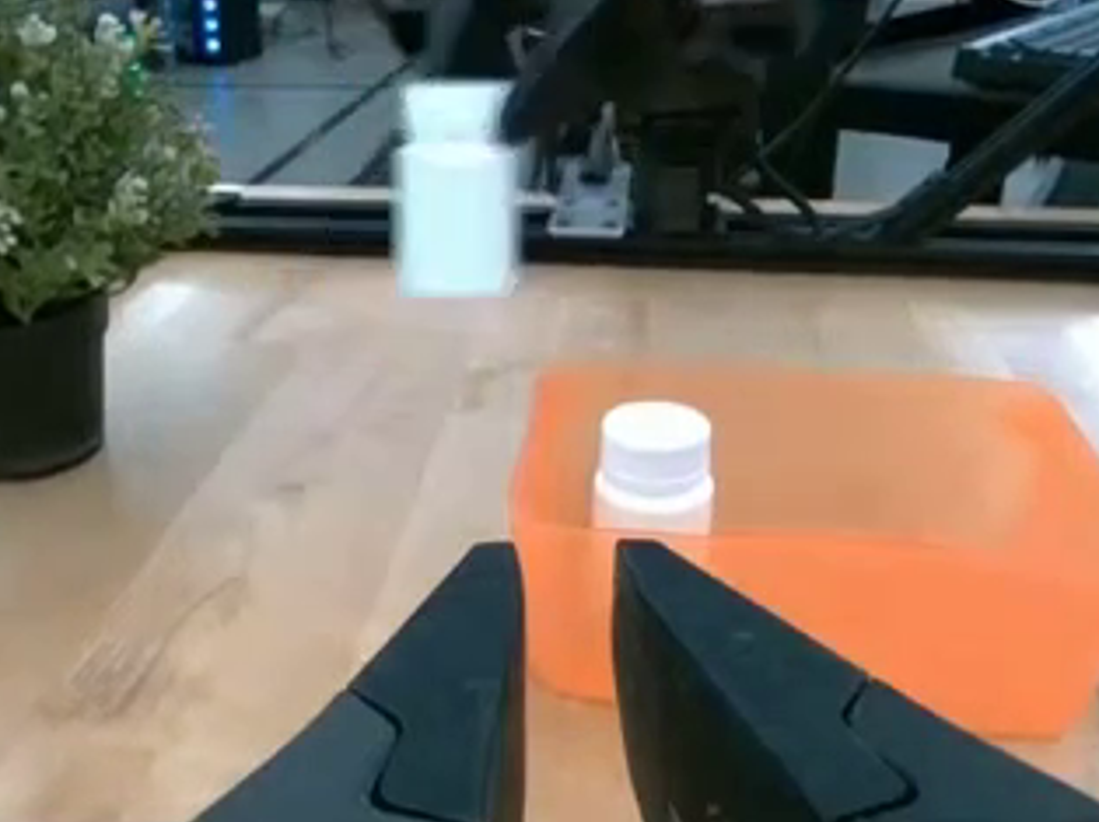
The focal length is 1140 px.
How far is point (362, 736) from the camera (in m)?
0.068
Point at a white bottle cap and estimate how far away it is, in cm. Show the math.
Location: (649, 431)
Edge pixels: (603, 451), (708, 451)
Size in the image = 708 − 603 = 105 px
Real size ≈ 3.3 cm
Distance = focal length × real size ÷ size in the image = 1140 × 3.3 ÷ 105 = 35.8 cm
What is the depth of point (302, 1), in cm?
427.5
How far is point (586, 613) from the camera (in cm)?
34.0
